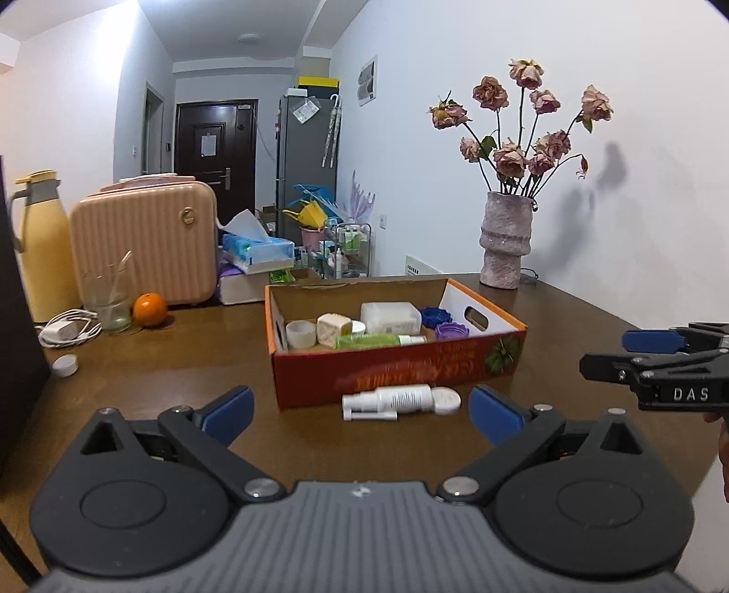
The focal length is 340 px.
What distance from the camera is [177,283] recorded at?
56.9 cm

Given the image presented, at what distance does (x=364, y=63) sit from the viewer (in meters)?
2.175

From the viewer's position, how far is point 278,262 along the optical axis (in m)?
0.625

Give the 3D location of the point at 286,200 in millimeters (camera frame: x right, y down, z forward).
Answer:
(-715, -976, 3035)

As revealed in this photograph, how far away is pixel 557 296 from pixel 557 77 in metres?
0.654

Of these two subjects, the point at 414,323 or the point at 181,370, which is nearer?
the point at 181,370

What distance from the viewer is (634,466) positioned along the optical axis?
5.2 cm

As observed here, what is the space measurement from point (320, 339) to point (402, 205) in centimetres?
151.7

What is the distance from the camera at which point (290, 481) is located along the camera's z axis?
261 millimetres

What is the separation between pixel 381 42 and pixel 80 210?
2.258m

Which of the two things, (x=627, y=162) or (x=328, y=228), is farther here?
(x=328, y=228)

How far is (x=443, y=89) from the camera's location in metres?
1.296

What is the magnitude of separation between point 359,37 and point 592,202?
8.401 ft

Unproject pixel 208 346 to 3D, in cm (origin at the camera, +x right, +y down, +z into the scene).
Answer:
(-23.1, 6.3, 47.2)

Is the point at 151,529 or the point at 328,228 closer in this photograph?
the point at 151,529

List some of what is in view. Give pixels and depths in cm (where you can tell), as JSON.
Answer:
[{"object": "white tape roll", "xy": [301, 334], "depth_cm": 47.5}, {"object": "white container", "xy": [391, 317], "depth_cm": 51.7}, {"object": "cream cube", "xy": [334, 329], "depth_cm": 47.5}, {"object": "pink suitcase", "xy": [146, 242], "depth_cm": 51.9}, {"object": "purple lid", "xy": [451, 330]}, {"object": "white round lid", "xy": [445, 400], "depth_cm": 37.0}]

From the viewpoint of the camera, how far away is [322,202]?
103.87 inches

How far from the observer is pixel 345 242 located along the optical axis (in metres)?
2.206
